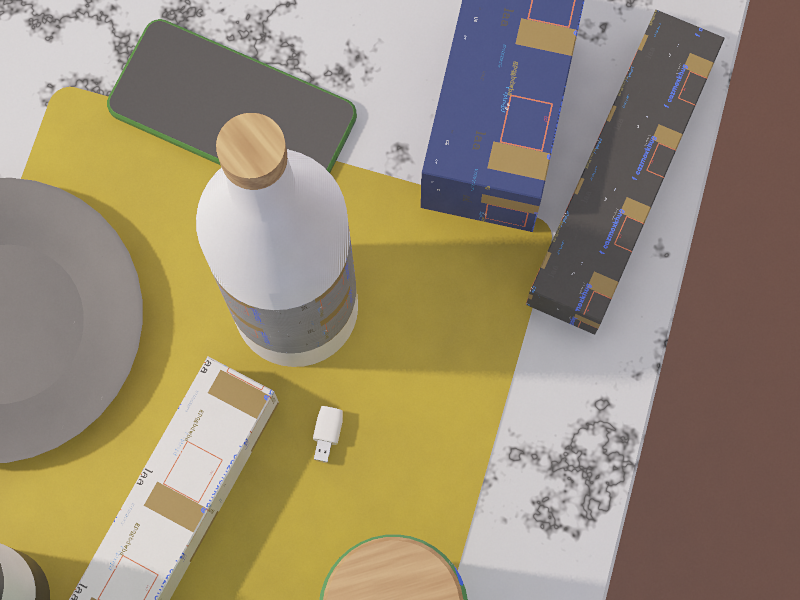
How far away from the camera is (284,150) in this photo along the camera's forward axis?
0.722 metres

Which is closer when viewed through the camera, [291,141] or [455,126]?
[455,126]

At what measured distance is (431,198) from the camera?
1.004 metres

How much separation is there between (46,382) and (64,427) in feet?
0.117

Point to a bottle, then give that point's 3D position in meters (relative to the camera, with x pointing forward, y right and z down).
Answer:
[278, 245], at (0.796, -0.058, -0.026)

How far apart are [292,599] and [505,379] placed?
7.18 inches

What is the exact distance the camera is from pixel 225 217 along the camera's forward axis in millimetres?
795

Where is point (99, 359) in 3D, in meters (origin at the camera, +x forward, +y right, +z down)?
(0.996, -0.180, 0.036)

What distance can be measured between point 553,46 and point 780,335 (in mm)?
959

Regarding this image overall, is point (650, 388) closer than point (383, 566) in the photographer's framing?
No

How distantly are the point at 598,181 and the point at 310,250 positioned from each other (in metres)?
0.250

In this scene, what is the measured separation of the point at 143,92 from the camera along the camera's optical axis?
1.040 metres

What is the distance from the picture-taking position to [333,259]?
82.9 centimetres

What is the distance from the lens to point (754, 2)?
1.951m

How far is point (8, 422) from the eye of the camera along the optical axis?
0.989m

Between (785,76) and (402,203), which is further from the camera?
(785,76)

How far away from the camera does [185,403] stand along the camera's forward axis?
3.150ft

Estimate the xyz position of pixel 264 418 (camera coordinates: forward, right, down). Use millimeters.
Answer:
(977, -80, 70)
